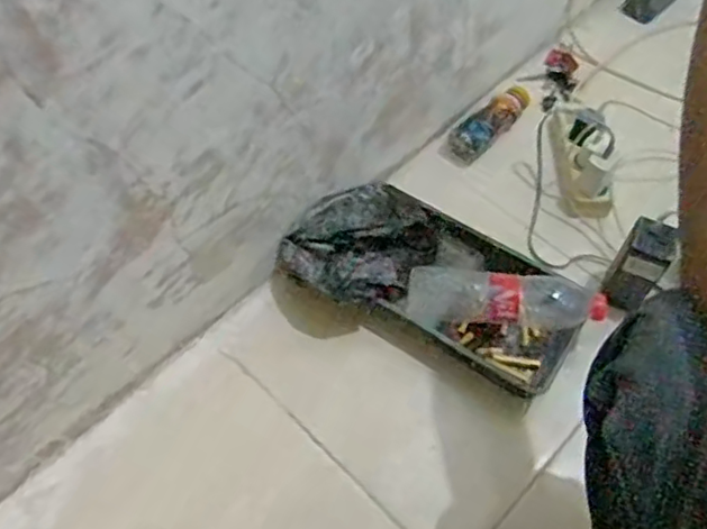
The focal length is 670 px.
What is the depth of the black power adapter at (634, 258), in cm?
78.4
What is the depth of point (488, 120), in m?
0.979
